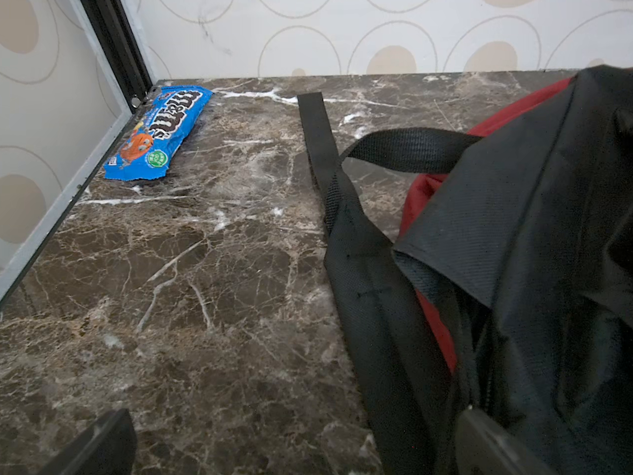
How far must I translate sideways so my jaws align with the backpack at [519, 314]?
A) 9 centimetres left B) 9 centimetres right
Answer: B
Approach-axis distance from fingertips to the backpack, please.
A) 4 centimetres B) 8 centimetres C) 17 centimetres
Answer: A
